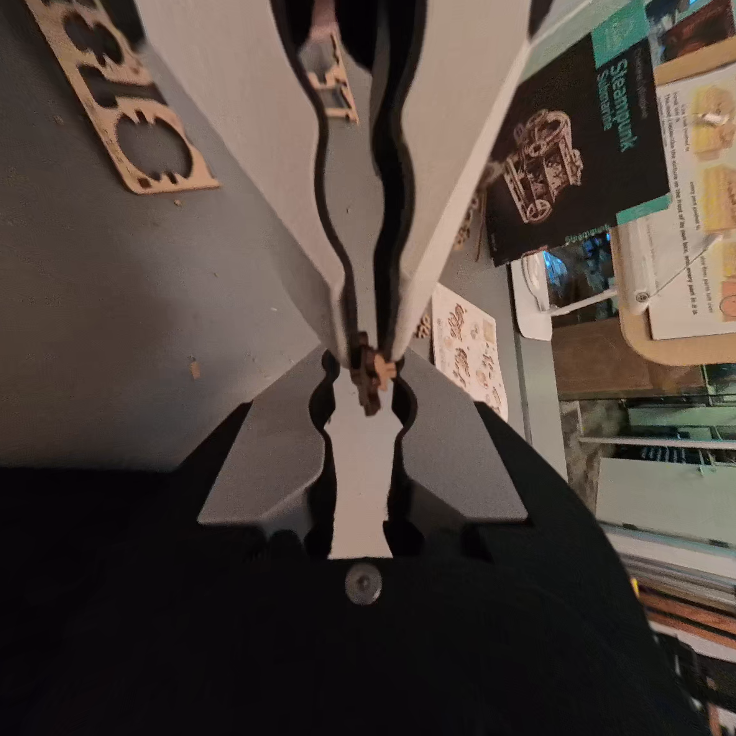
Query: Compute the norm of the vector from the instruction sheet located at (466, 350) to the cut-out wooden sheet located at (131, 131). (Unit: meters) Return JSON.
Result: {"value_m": 0.299}
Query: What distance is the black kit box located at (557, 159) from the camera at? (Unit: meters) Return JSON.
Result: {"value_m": 0.345}
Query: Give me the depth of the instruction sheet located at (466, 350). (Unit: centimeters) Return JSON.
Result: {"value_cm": 33.1}
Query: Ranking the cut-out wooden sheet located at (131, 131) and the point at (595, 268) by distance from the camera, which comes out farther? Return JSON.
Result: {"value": "point at (595, 268)"}
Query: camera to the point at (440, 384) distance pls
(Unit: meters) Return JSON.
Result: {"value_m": 0.102}
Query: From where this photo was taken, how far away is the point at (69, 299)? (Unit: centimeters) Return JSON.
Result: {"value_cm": 12.0}
